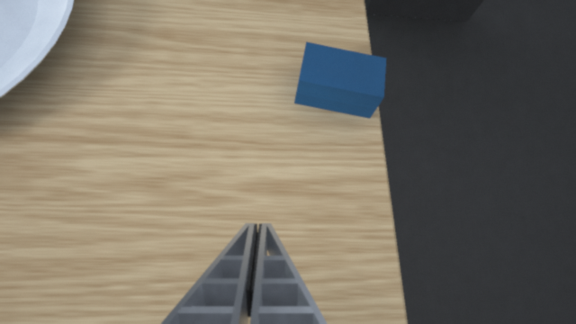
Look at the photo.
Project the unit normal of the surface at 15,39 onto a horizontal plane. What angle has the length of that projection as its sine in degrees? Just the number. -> 0
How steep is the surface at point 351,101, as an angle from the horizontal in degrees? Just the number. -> 90
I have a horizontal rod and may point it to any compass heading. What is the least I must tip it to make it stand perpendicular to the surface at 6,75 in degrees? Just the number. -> 69
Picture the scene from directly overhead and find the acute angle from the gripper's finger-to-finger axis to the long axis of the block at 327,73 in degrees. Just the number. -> 10
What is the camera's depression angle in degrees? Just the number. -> 67
